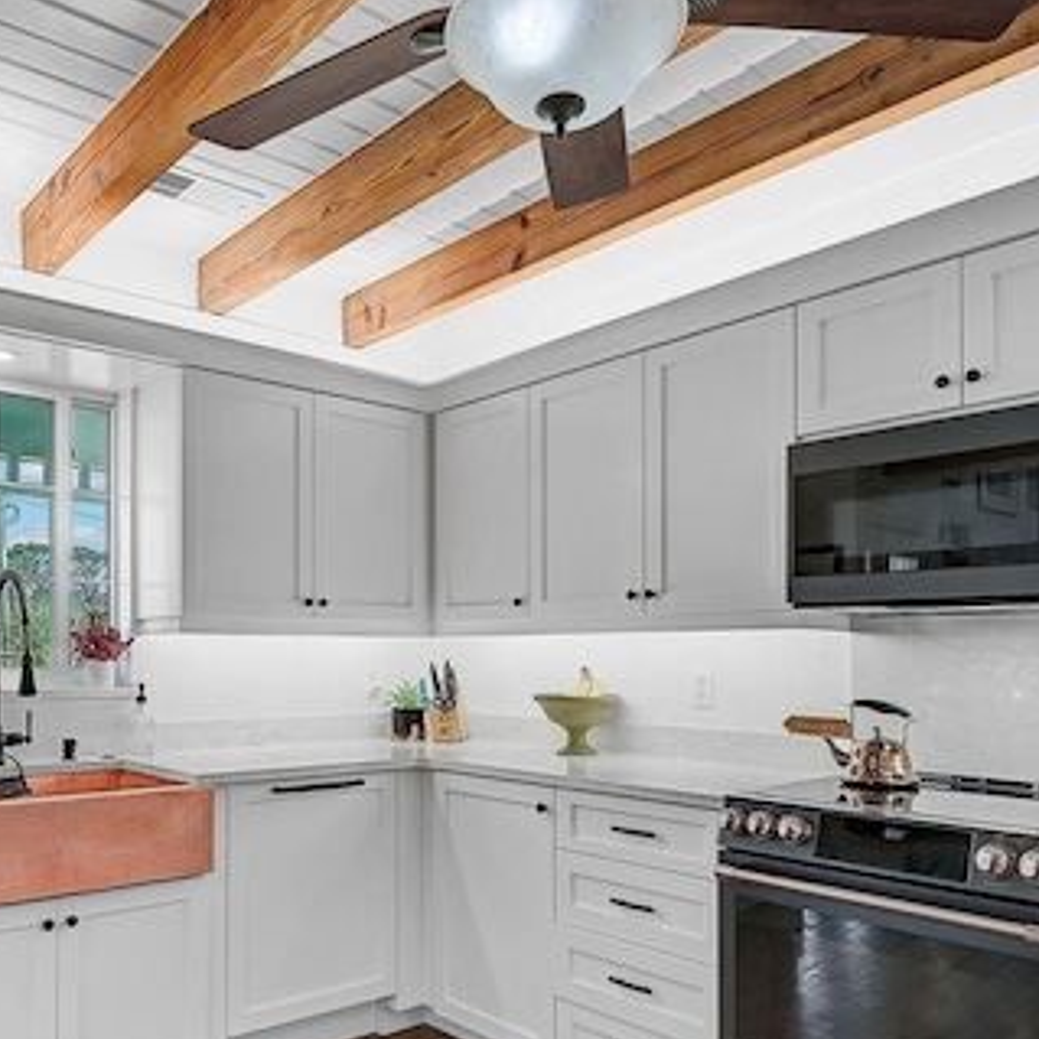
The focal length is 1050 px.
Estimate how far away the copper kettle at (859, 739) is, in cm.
257.9
